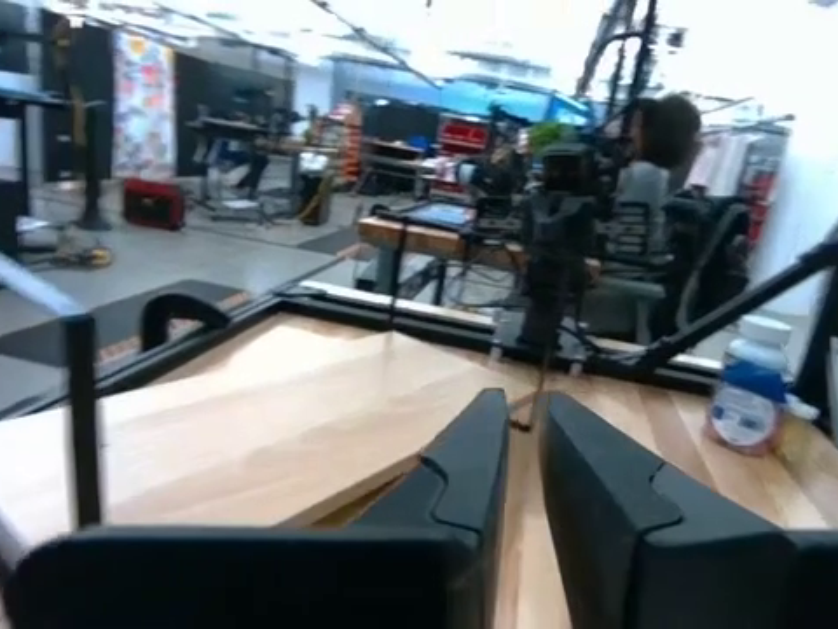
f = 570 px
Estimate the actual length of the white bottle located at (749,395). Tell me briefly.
Maybe 14.4 centimetres.
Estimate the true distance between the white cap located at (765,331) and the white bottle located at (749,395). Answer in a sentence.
The distance is about 7.7 centimetres.
